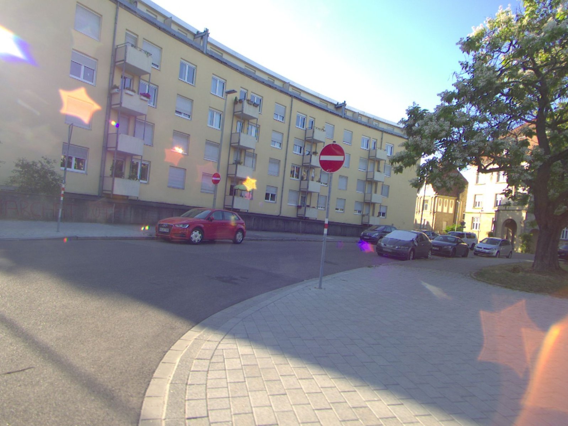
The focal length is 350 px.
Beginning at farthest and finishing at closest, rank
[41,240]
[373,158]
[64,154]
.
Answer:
[373,158]
[64,154]
[41,240]

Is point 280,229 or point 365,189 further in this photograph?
point 365,189

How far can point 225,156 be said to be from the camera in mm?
32211

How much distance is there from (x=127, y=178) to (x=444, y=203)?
6495 cm

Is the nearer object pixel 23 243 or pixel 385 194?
pixel 23 243

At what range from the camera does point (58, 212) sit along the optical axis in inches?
559

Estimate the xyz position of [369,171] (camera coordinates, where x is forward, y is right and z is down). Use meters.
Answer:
(45.43, 11.13, -5.12)

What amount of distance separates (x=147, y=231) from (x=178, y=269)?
804cm

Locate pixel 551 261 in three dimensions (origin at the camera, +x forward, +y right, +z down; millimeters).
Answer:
(13084, 10192, 1768)

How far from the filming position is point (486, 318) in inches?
236

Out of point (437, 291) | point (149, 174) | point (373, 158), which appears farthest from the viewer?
point (373, 158)

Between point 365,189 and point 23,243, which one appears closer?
point 23,243

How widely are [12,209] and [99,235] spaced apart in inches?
133

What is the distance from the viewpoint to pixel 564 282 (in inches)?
444

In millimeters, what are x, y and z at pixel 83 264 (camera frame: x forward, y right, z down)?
(7297, -4129, 1024)

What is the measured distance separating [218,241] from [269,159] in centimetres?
2078

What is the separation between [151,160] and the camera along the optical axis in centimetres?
2670

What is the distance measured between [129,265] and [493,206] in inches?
2454

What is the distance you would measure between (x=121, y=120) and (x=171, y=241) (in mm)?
14547

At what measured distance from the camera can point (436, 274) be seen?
1156cm

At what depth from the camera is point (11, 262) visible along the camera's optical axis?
22.4ft

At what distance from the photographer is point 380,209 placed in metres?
47.7

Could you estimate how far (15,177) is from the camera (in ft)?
64.6
